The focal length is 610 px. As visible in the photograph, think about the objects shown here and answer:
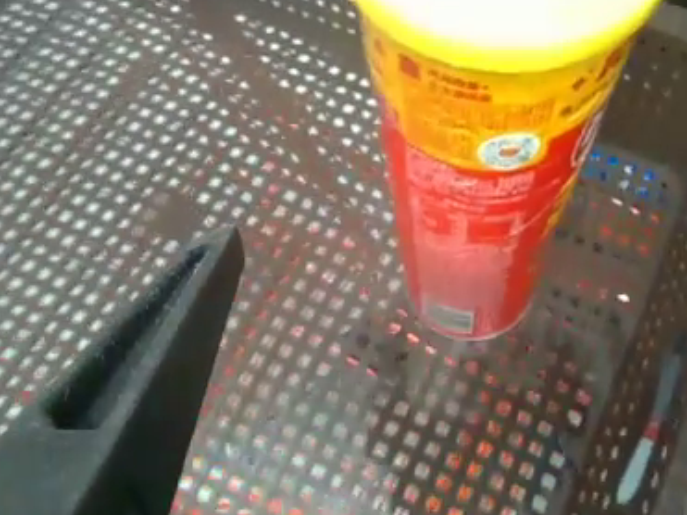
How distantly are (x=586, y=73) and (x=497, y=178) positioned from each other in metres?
0.037

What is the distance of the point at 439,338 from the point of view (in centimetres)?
30.0

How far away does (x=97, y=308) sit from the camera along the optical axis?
0.334 metres

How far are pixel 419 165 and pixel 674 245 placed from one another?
0.204m

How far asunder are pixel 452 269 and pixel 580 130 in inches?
3.04

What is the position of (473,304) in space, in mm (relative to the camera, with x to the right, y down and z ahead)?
(51, 19, 233)

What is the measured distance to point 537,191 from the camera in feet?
0.508

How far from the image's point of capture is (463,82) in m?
0.114

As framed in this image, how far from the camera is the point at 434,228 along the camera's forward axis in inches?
7.09

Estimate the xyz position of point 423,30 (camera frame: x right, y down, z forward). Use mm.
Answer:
(14, -40, 108)

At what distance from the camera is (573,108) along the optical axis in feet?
0.409

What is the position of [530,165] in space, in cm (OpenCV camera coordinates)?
(4.5, -2.2, 14.1)

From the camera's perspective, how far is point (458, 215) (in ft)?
0.544

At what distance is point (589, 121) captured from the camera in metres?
0.138

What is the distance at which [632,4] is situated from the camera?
0.336 ft
